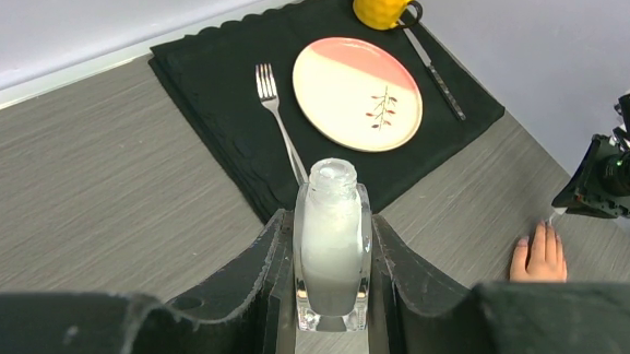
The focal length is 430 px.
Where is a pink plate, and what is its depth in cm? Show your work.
Location: (357, 94)
Edges: (294, 63), (418, 125)
Apparent span = √((418 - 294)² + (125 - 63)²) = 139 px
True span ≈ 20.7 cm
Distance = focal length · true span / apparent span = 430 · 20.7 / 139 = 64.0 cm
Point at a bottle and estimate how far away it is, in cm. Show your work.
Location: (333, 211)
Edges: (331, 158), (331, 330)
Apparent span = 330 - 158 = 172 px
True span ≈ 4.9 cm
Distance = focal length · true span / apparent span = 430 · 4.9 / 172 = 12.2 cm
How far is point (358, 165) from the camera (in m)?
0.591
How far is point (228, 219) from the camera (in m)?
0.504
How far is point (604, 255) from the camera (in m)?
0.678
